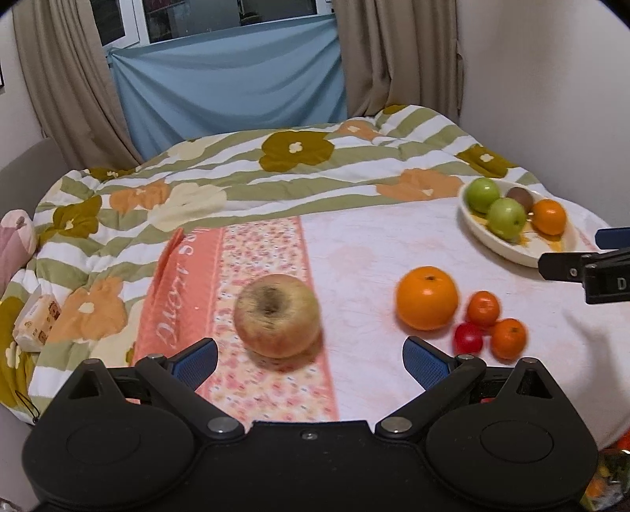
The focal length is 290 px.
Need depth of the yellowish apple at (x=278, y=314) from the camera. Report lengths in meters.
About 0.223 m
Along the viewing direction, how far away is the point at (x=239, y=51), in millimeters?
About 1103 mm
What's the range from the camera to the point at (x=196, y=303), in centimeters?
About 30.9 cm
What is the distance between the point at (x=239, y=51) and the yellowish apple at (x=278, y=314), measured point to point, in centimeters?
About 145.6 cm
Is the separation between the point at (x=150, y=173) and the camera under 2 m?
Yes
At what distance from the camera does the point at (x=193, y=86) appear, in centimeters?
About 116.5 cm
